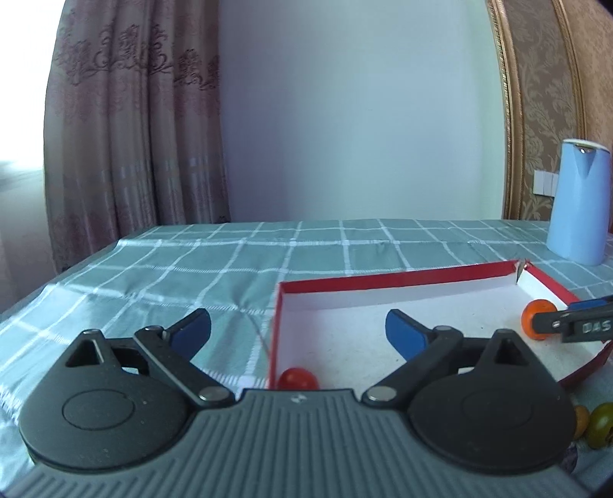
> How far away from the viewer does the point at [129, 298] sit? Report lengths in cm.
32.5
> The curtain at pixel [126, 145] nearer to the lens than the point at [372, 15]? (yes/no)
yes
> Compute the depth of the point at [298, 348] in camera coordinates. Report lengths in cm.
23.8
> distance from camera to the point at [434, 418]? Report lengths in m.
0.048
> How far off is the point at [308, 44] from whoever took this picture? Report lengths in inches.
39.6
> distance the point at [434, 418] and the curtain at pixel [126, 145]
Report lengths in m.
0.965
